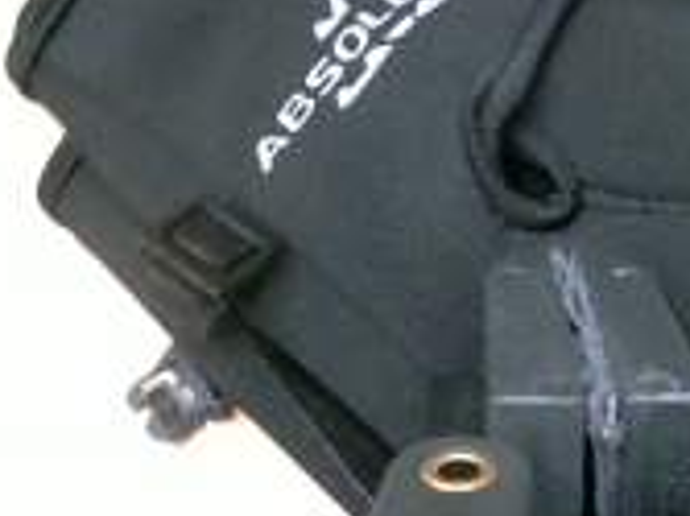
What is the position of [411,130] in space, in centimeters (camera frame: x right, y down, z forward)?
(0.9, -1.7, 11.7)

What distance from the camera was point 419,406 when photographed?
0.322ft

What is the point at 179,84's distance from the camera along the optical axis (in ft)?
0.449

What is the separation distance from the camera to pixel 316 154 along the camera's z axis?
0.119 metres

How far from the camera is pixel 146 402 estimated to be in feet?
0.381

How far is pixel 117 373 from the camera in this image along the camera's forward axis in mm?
132

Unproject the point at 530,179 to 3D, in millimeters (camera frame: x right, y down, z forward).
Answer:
(23, -10, 109)

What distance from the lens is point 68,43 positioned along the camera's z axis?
14.9 cm

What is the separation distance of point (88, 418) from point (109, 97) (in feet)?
0.155

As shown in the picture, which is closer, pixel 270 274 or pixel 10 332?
pixel 270 274

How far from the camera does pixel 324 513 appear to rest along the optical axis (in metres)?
0.102

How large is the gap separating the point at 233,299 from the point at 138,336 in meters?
0.029

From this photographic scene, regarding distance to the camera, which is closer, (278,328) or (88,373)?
(278,328)

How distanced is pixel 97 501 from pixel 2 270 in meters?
0.040

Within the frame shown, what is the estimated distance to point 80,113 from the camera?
14.3cm

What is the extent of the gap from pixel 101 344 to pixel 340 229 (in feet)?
0.147

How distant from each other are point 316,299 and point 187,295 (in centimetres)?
1.5

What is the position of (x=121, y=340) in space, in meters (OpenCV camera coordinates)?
(-0.031, 0.012, 0.135)

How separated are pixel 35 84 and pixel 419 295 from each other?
8.5cm

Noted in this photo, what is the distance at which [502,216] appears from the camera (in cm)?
10.4
